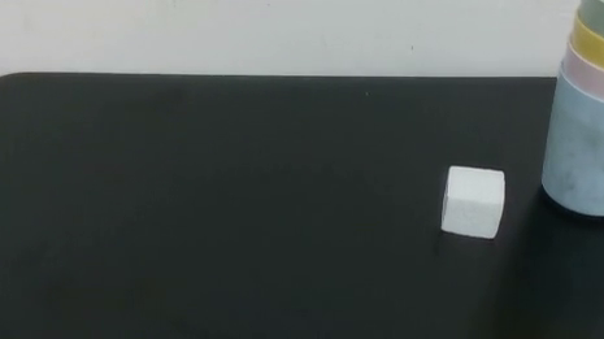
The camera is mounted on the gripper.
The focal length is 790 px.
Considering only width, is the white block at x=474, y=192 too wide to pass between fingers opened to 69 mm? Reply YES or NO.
NO
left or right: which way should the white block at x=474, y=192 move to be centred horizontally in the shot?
left
